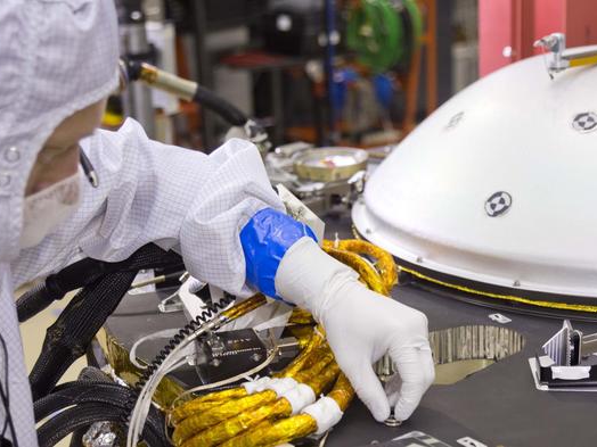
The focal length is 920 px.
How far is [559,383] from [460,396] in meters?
0.13

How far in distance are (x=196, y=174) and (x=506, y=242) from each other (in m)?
0.48

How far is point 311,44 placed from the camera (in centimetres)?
510

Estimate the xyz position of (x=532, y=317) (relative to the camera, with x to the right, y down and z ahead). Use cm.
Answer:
(35, 14, 137)

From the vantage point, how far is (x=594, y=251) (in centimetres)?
132

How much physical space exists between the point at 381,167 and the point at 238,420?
795 mm

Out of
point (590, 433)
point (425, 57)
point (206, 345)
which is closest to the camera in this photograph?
point (590, 433)

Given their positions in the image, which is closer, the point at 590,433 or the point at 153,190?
the point at 590,433

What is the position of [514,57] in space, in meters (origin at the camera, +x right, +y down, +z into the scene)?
(0.46, -0.35, 1.94)

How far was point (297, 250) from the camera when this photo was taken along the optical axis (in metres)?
1.19

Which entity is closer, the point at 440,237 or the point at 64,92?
the point at 64,92

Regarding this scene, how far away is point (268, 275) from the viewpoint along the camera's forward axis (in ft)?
3.96

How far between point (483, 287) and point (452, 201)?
153mm

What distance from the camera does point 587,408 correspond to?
1.13 meters

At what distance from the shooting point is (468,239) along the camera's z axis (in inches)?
56.3

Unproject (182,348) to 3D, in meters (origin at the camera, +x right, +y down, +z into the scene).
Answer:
(-0.15, 0.16, 1.20)

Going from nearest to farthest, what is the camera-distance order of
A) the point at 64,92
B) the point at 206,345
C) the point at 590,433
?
the point at 64,92, the point at 590,433, the point at 206,345

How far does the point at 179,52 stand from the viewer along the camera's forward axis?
16.4ft

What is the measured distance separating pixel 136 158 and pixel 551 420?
2.12ft

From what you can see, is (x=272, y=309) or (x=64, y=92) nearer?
(x=64, y=92)

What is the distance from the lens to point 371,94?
568cm

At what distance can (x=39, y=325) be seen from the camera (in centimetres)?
339

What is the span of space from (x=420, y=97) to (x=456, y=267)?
4.56m
